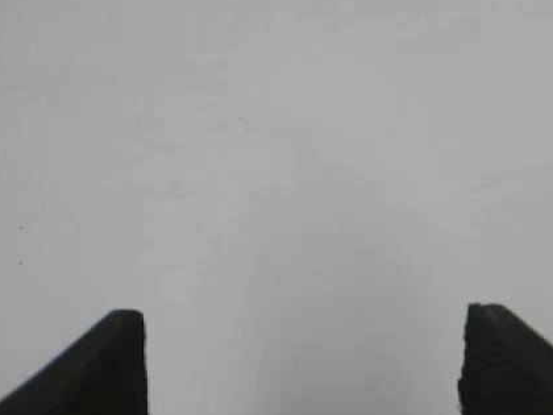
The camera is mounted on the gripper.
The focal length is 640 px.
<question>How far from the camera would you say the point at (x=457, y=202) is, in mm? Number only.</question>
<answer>434</answer>
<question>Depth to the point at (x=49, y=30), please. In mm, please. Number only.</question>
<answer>547</answer>
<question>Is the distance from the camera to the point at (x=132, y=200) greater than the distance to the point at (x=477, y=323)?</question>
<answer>Yes</answer>
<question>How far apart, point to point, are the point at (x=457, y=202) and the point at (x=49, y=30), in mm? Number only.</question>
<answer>357</answer>
